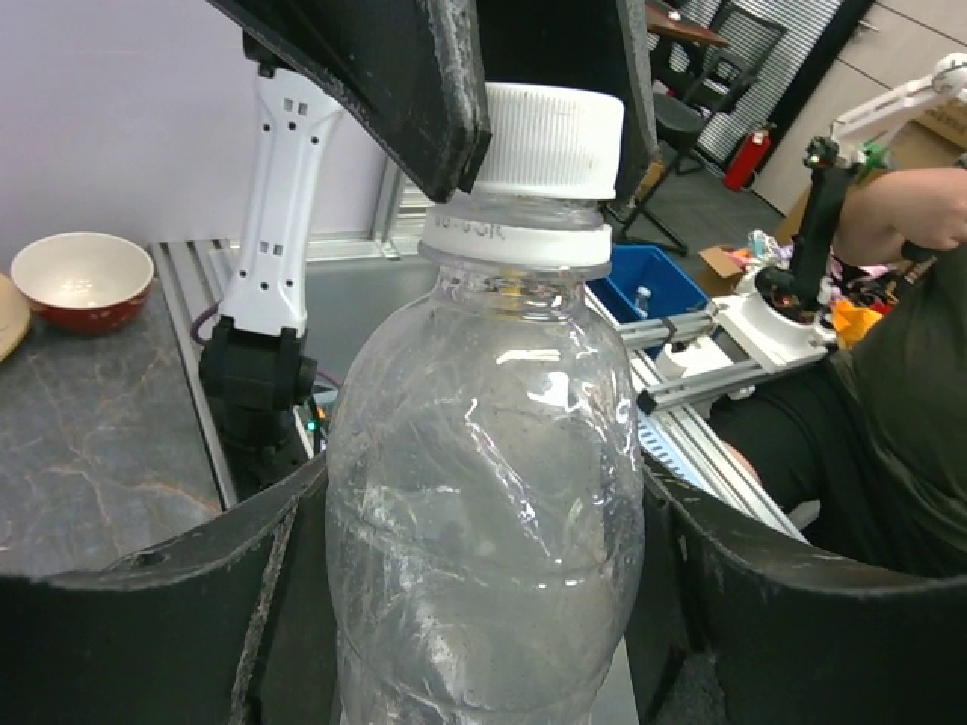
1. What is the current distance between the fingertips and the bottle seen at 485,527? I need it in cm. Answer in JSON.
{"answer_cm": 6.4}
